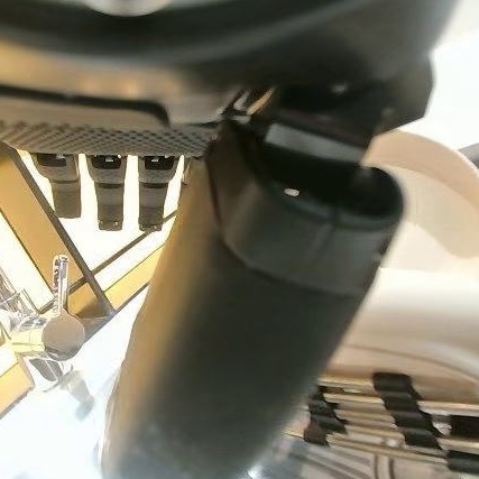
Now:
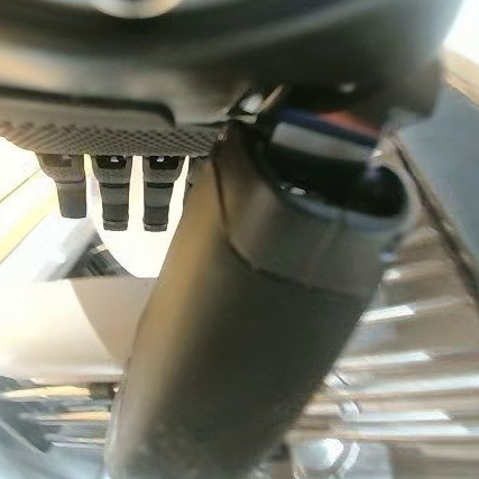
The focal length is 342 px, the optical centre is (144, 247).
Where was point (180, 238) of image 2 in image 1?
on the gripper
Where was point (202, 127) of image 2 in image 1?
on the gripper
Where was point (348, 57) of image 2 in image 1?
on the gripper
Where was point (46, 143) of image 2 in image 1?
on the gripper
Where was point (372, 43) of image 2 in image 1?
on the gripper
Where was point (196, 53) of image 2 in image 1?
on the gripper
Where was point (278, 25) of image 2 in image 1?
on the gripper
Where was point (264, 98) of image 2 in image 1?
on the gripper
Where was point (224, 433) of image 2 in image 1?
on the gripper
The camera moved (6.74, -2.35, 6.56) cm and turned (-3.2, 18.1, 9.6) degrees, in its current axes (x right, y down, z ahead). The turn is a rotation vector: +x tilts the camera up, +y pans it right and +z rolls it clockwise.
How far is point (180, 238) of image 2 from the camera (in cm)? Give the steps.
In image 1: it moves with the camera, so can't triangulate
Depth by eye: about 6.4 cm
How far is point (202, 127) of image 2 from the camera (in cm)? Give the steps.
In image 1: it moves with the camera, so can't triangulate
Depth by eye: about 6.6 cm
